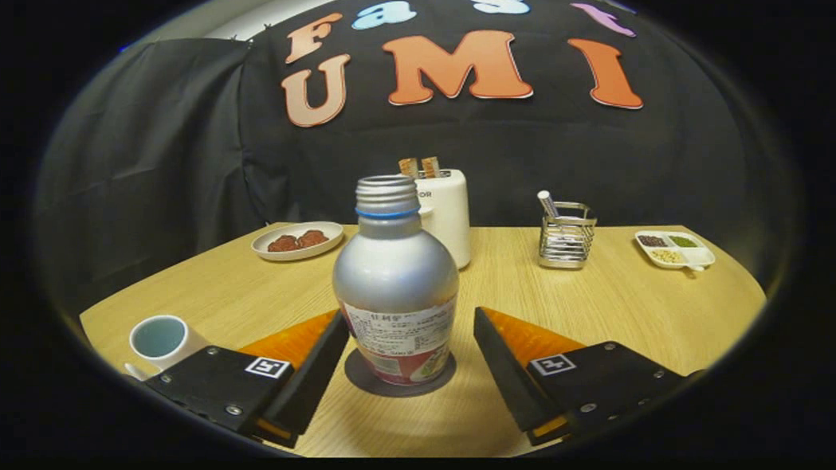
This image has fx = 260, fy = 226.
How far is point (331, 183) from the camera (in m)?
0.833
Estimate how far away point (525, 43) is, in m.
0.445
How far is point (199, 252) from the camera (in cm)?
69.8
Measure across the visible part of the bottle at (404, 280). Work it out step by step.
Physical size: about 6.7 cm
Edges: (334, 271), (457, 287)
Size in the image = sqrt((457 - 334)^2 + (287 - 271)^2) = 124 px
